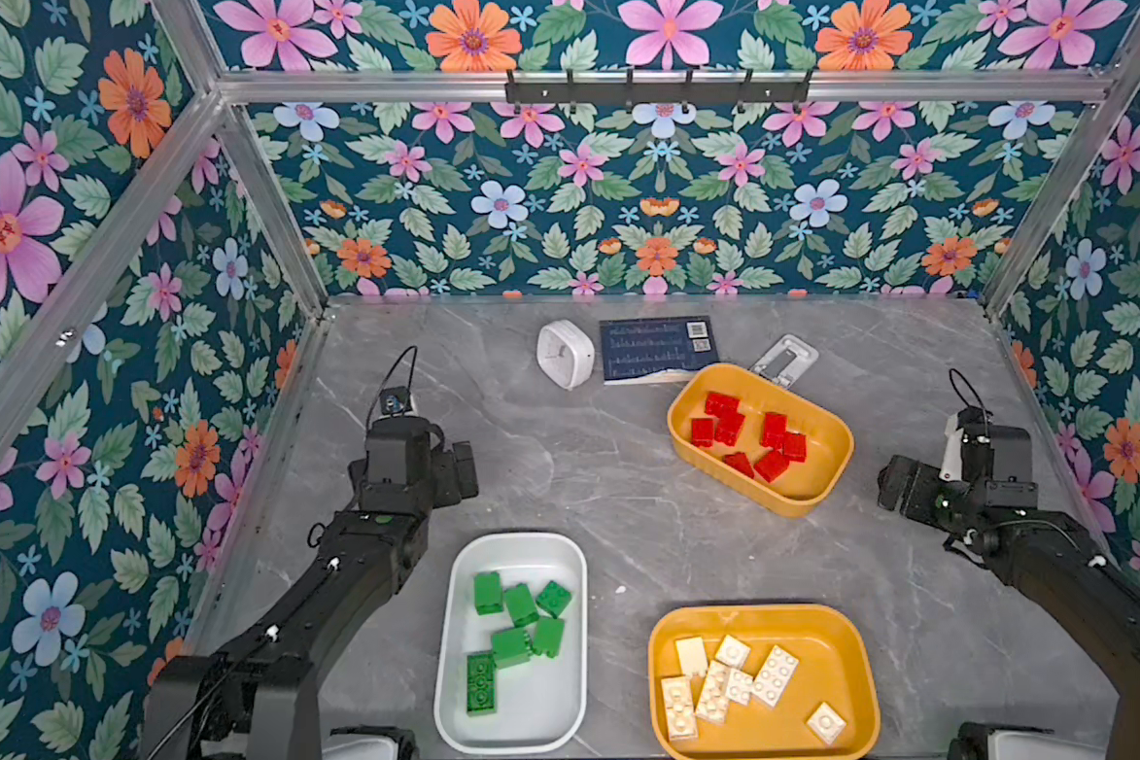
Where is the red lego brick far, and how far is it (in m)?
(724, 409), 1.052 m
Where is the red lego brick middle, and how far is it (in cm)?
(774, 426), 103.5 cm
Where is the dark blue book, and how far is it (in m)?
(633, 351), 1.139 m
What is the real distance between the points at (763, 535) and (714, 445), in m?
0.147
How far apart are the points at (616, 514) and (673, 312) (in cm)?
38.5
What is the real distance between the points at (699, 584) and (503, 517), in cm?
27.6
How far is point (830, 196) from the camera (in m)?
1.104
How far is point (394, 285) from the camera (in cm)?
123.2
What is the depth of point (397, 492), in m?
0.685
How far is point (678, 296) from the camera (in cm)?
125.6
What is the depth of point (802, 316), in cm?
120.8
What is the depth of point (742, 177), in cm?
107.7
